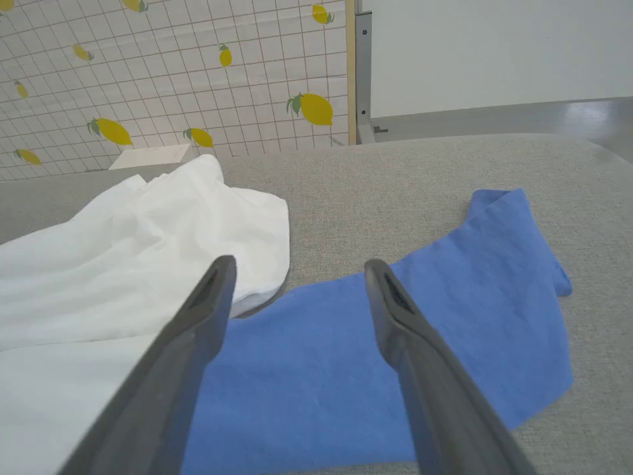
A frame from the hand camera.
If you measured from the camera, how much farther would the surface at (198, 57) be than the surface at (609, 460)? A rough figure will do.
23 inches.
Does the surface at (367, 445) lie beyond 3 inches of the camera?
Yes.
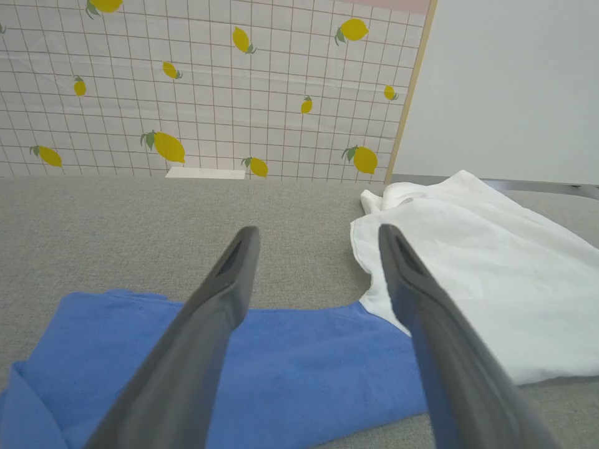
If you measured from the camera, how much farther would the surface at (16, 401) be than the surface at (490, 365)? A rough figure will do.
4 inches.
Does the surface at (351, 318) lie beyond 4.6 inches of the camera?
Yes.
